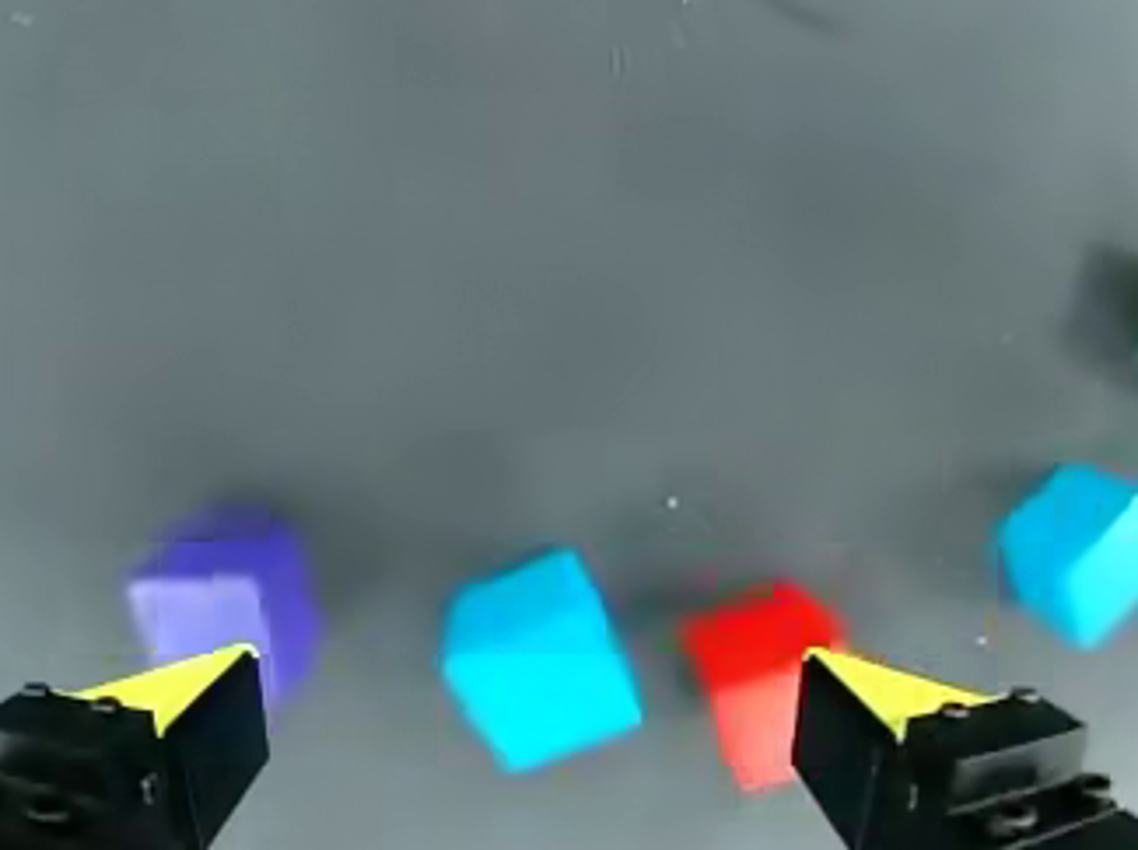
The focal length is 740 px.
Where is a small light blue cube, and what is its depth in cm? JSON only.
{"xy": [537, 673], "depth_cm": 13.0}
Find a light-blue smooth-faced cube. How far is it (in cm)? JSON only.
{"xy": [1080, 550], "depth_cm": 13.2}
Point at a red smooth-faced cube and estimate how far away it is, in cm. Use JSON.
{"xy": [747, 645], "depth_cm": 14.7}
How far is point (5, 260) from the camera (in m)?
0.142
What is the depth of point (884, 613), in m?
0.163
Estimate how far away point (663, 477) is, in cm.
15.5
